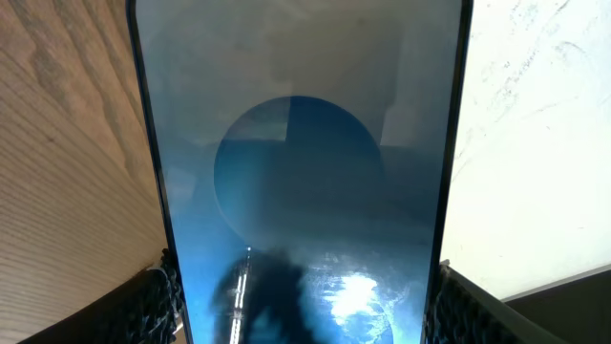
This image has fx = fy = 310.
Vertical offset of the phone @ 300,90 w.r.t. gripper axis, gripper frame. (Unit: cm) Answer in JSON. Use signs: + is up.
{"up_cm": 5.7}
